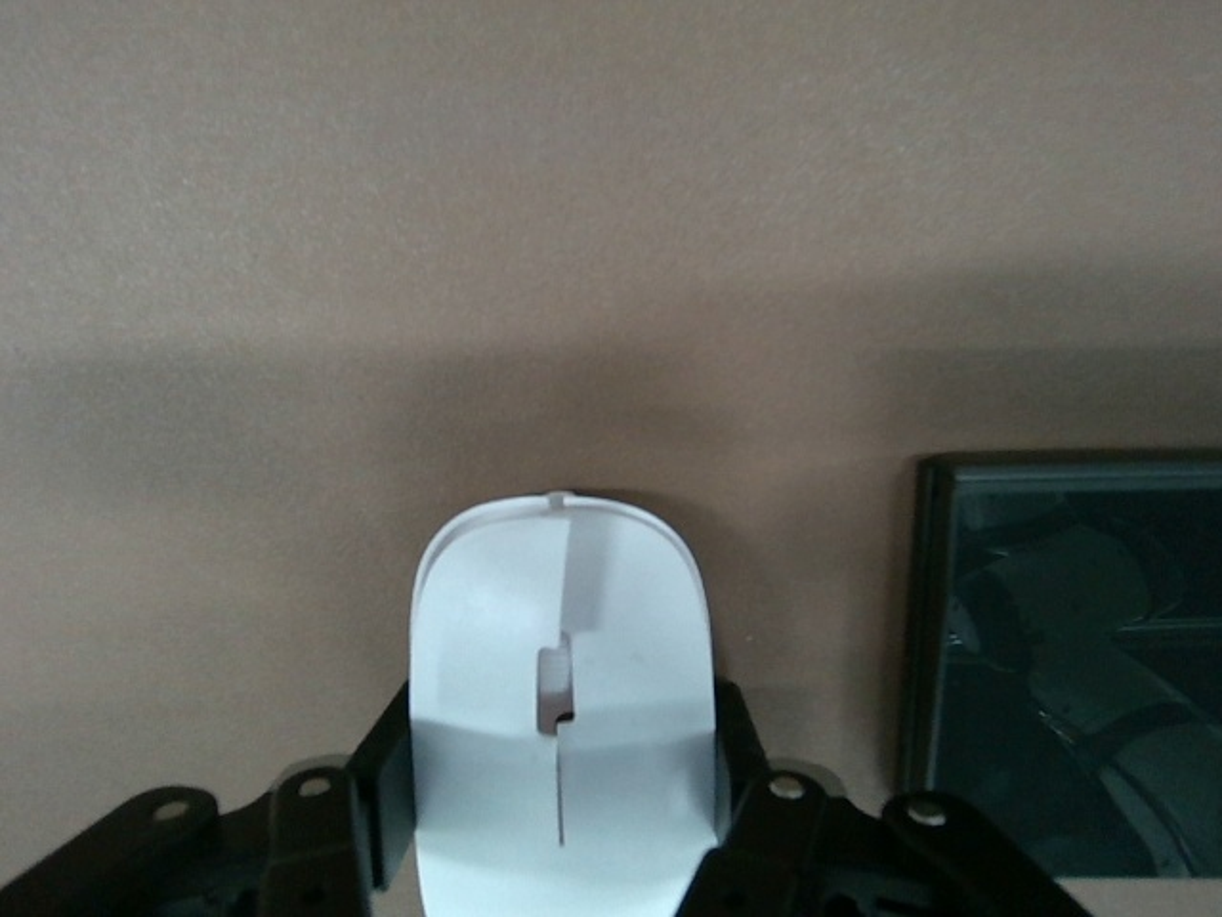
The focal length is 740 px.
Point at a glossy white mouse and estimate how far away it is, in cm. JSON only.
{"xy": [564, 698], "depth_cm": 13.0}
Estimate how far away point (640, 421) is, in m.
0.140
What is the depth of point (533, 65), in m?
0.126
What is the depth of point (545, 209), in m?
0.131
